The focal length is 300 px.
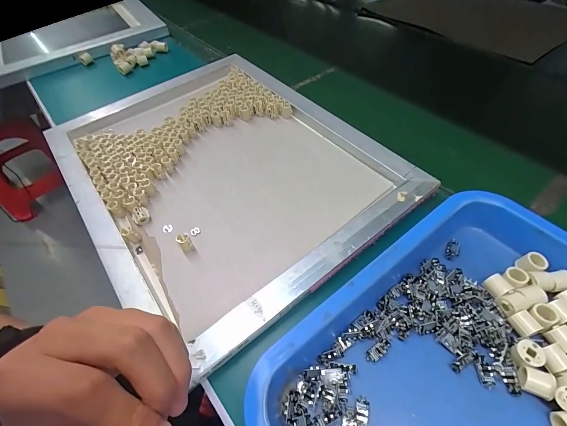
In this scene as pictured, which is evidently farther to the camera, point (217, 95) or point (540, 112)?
point (540, 112)

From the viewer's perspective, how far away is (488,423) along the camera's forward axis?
23.0cm

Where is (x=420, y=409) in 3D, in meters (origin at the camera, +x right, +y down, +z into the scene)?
(0.111, 0.159, 0.241)

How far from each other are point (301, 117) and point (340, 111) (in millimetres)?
239

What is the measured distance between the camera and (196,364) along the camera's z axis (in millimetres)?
253

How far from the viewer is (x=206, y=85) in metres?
0.562

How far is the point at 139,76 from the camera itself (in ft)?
2.152

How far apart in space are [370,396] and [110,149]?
45.1 cm

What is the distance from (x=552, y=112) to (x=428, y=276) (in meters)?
0.660

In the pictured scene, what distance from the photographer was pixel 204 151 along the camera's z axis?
47.3 cm

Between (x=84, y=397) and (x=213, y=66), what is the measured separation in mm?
595

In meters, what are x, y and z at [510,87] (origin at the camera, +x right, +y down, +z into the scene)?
(0.494, -0.274, 0.647)

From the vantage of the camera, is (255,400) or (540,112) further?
(540,112)

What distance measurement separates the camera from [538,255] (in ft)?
0.976

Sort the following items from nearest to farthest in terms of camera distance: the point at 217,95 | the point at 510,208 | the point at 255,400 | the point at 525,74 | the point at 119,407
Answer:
the point at 119,407
the point at 255,400
the point at 510,208
the point at 217,95
the point at 525,74

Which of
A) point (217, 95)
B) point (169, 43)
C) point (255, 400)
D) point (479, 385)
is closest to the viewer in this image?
point (255, 400)

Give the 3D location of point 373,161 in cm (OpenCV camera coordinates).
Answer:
(12.2, -7.0, 40.2)

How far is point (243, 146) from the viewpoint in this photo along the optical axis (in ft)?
1.548

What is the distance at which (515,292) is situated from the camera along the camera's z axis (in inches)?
10.90

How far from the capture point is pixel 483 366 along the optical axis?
9.86 inches

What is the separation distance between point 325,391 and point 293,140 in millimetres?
342

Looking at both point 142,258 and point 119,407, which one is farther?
point 142,258

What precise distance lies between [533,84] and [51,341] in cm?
88.7
